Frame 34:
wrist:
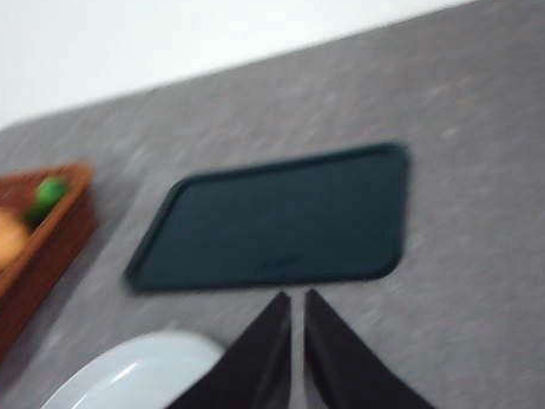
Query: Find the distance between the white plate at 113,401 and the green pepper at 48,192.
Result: 9.5 inches
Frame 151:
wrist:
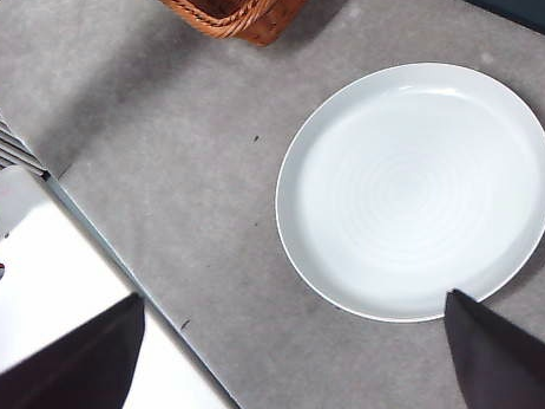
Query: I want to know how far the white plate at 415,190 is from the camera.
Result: 14.2 inches
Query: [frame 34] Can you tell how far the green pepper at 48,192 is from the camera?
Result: 21.9 inches
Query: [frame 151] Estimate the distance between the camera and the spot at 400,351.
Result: 13.1 inches
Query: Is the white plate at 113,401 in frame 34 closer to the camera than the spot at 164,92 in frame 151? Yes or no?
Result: yes
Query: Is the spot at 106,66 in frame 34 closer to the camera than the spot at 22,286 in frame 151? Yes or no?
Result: no
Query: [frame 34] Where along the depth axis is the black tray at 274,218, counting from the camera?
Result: 19.3 inches
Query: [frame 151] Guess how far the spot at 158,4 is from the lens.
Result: 22.3 inches
